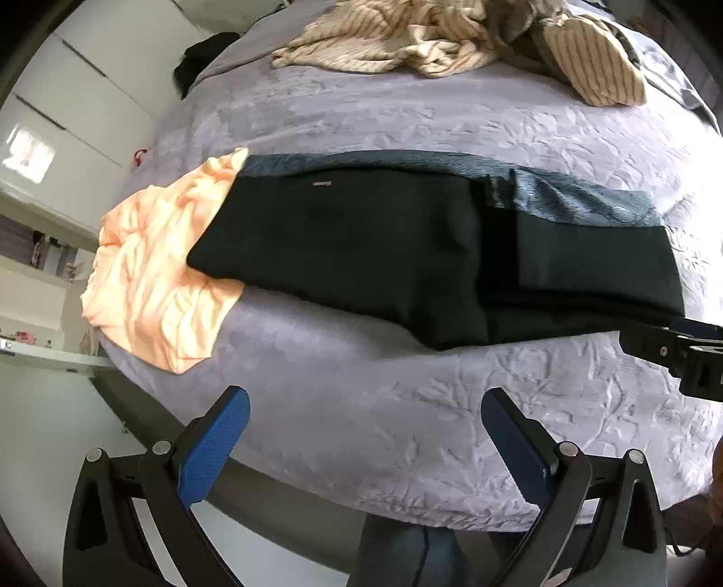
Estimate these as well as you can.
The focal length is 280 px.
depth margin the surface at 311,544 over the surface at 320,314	54.3 centimetres
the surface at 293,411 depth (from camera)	26.3 centimetres
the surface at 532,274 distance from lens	19.9 centimetres
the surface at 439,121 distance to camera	29.4 centimetres
